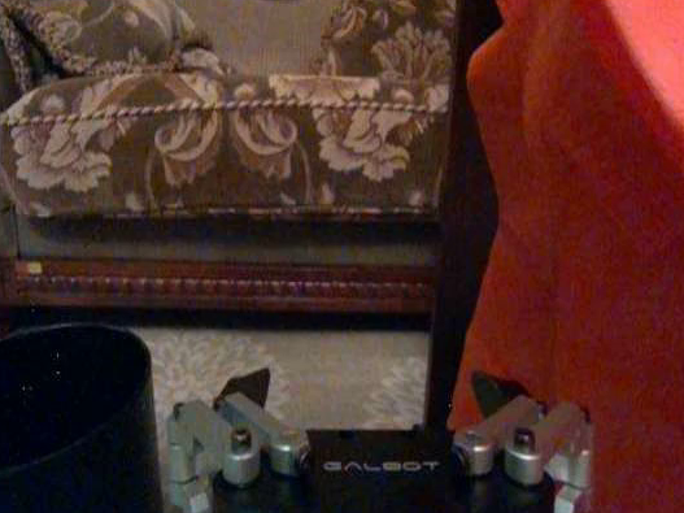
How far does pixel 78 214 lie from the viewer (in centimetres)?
86.5

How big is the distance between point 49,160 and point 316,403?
0.647m

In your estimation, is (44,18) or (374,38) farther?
(374,38)

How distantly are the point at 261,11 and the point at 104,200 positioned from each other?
3.396ft

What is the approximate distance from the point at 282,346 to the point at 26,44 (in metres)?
0.763

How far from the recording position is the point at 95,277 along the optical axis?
0.971 metres

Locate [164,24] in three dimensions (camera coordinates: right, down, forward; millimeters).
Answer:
(-485, -475, 1138)

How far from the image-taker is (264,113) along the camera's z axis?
0.847 m

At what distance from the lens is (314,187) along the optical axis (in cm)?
86.1

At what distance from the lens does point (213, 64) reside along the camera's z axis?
4.711ft

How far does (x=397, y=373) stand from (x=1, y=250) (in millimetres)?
916

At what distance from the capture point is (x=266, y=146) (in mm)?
852

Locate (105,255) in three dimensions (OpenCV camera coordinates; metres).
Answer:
(-0.546, -0.002, 0.975)

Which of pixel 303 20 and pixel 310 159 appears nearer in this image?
pixel 310 159

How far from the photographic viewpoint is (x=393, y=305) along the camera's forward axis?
3.336 ft

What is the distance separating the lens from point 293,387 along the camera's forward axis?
2.999 ft

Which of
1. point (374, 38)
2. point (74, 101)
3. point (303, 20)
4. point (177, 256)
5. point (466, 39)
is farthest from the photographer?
point (303, 20)
